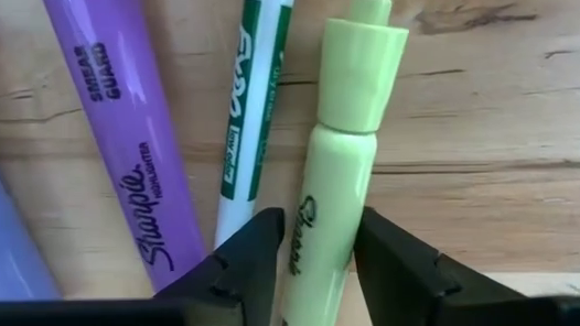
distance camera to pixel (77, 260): 0.122 m.
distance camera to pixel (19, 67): 0.095 m.
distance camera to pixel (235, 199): 0.093 m.
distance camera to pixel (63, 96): 0.099 m.
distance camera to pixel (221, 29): 0.090 m.
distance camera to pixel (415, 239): 0.082 m.
